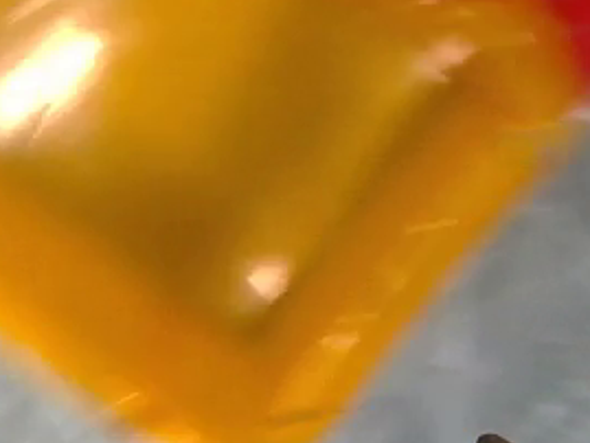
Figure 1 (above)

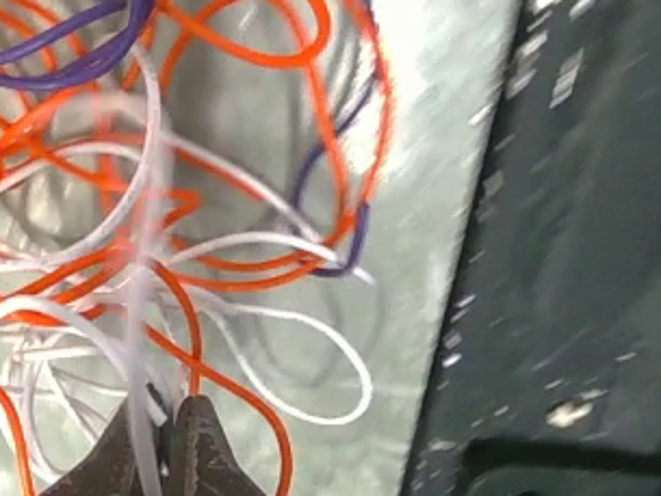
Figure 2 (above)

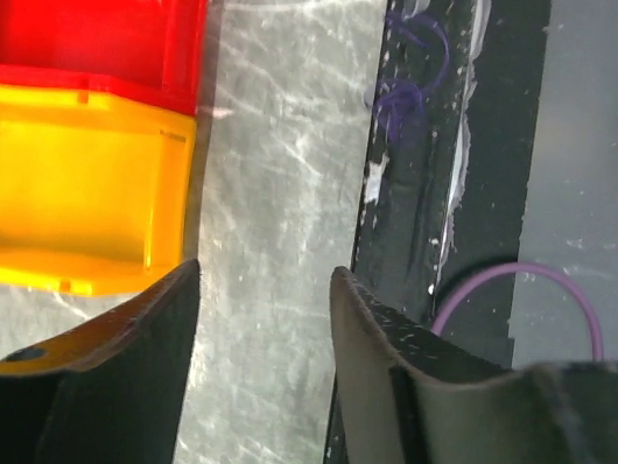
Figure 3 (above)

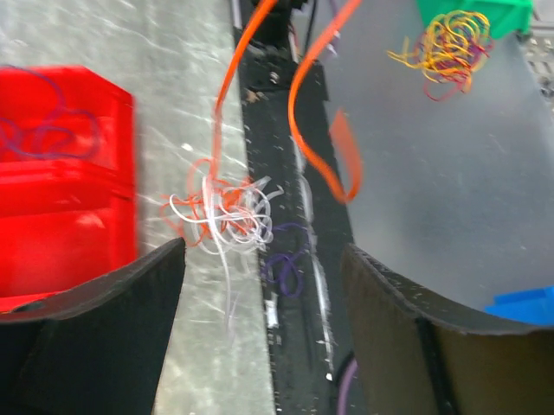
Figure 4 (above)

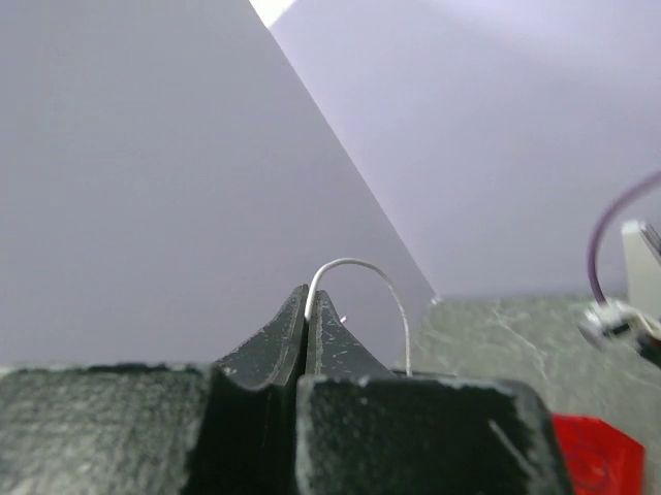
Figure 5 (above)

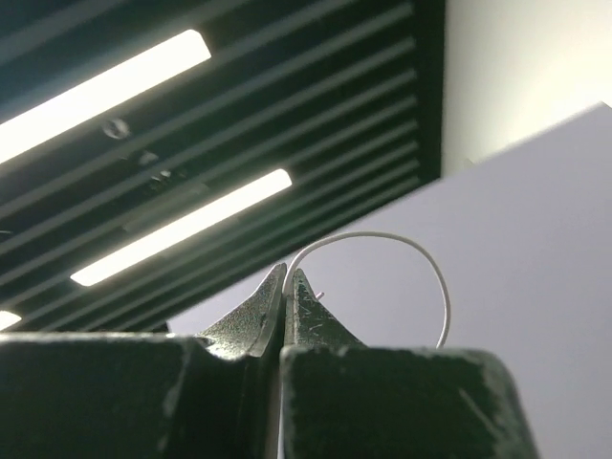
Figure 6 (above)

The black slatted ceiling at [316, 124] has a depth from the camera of 296.3 cm.
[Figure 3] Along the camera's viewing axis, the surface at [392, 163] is 34.4 cm out.
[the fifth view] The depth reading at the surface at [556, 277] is 95.3 cm.
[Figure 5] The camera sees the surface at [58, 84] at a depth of 68.5 cm.
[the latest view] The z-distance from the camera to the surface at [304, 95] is 277.3 cm.
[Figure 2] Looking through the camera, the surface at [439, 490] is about 21.8 cm away.
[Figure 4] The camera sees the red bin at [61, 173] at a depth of 30.9 cm.
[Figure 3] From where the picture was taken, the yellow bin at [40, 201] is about 34.0 cm away.
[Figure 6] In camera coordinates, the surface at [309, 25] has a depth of 252.5 cm.
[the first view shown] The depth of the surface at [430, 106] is 25.7 cm.
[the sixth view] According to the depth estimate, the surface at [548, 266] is 75.1 cm from the camera.
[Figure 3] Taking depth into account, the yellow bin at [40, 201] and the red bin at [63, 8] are 14.9 cm apart.
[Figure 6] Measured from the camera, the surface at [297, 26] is 243.6 cm away.
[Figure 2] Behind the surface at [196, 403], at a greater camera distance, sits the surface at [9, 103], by 2.8 cm.
